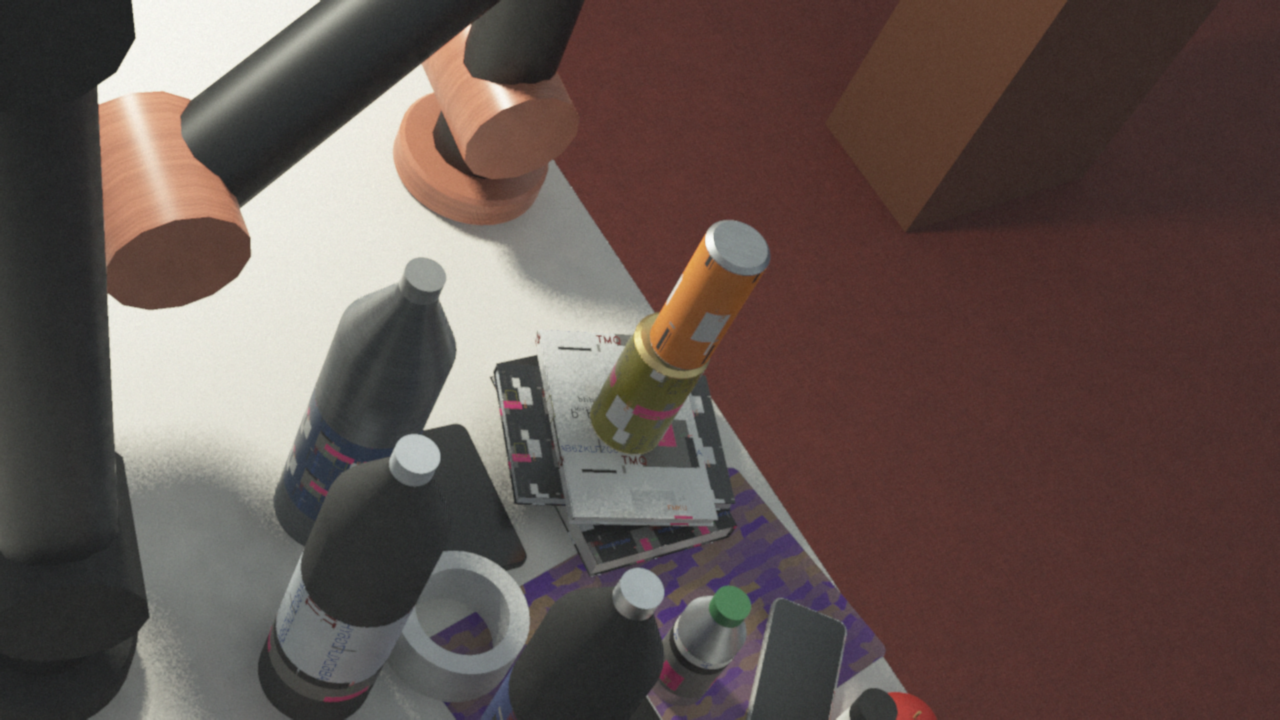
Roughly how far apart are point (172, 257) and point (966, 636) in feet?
5.12

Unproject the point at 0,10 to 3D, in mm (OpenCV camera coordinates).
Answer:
(-275, -150, 867)

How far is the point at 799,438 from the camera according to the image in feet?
9.27

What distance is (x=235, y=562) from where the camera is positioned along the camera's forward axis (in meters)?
1.57

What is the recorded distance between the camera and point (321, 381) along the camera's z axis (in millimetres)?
1482

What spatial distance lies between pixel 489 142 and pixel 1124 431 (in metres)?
1.57

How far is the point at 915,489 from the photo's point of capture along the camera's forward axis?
284.4 centimetres

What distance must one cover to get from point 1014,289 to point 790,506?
2.096ft

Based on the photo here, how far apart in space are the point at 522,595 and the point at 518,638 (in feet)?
0.13

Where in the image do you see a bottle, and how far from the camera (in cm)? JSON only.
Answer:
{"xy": [356, 584], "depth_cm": 135.7}

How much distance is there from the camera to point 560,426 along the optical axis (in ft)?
5.58

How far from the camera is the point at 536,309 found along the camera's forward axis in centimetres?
182.8

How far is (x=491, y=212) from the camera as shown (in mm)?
1847

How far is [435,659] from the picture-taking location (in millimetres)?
1527

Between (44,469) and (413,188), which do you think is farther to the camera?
(413,188)

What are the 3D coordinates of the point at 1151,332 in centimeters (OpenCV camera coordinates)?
(81.4, -4.4, 320.7)

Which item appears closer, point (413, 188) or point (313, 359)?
point (313, 359)

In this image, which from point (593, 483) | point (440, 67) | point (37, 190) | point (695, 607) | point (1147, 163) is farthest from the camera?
point (1147, 163)
